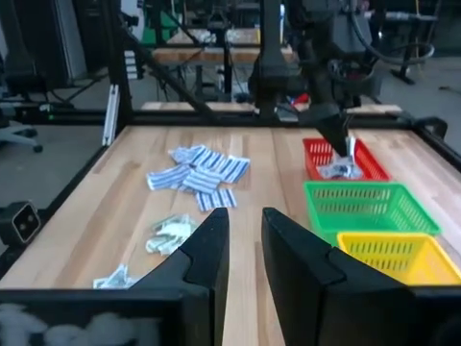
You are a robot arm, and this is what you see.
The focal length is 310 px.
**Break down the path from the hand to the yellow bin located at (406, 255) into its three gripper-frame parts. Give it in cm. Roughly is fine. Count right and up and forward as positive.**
(21, -17, 22)

